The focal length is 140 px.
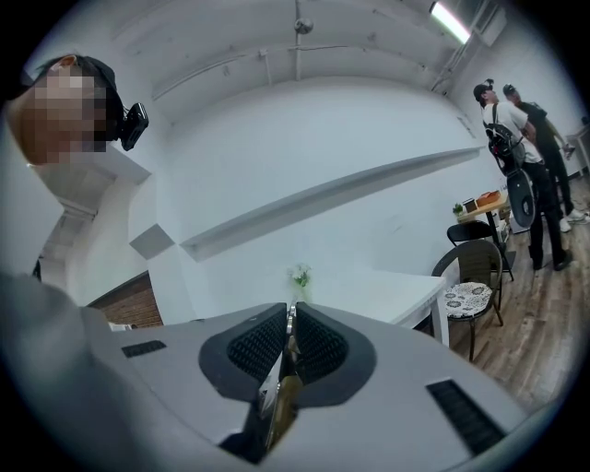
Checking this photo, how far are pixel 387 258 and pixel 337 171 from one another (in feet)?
2.550

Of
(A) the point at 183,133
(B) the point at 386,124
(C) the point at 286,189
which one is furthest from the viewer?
(A) the point at 183,133

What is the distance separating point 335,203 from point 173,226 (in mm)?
1315

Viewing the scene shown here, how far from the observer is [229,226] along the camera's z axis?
3.351ft

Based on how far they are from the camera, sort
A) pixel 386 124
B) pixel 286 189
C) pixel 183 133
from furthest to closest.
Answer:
pixel 183 133 > pixel 386 124 > pixel 286 189

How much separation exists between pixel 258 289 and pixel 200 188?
92.9 centimetres

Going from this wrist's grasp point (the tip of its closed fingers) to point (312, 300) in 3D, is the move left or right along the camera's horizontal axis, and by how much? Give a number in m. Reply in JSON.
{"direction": "right", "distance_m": 0.127}

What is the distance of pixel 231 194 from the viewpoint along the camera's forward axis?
0.951 metres

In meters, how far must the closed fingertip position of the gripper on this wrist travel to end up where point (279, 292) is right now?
0.958

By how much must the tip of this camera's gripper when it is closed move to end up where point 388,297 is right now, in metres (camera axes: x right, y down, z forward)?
(0.455, 0.245, 0.454)

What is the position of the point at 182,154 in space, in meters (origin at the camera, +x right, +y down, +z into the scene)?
(-1.126, -0.814, 1.060)

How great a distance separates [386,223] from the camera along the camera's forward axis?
1.024 metres

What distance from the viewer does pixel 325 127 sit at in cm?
102.4

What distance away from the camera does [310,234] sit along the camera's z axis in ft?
3.408

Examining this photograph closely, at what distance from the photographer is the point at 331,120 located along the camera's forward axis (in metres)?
1.040

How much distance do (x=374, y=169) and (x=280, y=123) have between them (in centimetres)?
91.2

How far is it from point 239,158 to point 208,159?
0.310 meters

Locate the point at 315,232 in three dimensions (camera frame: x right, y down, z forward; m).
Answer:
(0.158, -0.018, 1.040)

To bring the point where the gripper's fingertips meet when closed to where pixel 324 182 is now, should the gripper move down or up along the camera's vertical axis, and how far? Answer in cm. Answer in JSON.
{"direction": "up", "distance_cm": 42.0}

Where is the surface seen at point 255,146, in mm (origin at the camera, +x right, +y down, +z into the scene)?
(-323, -738, 1017)

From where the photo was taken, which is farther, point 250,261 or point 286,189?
point 250,261

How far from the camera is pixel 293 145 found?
1001mm

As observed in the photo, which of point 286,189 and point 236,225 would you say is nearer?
point 286,189

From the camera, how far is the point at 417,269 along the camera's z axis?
37.50 inches

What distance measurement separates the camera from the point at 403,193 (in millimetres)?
1059

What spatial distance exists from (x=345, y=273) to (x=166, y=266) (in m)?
1.398
